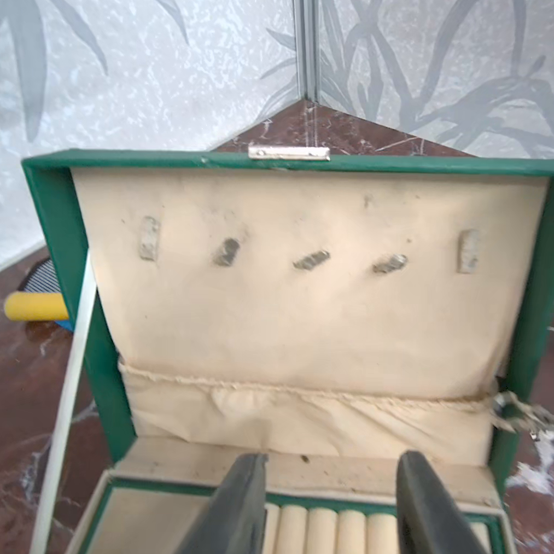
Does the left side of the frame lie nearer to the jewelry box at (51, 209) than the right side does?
yes
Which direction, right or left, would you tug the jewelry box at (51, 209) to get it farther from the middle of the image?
left
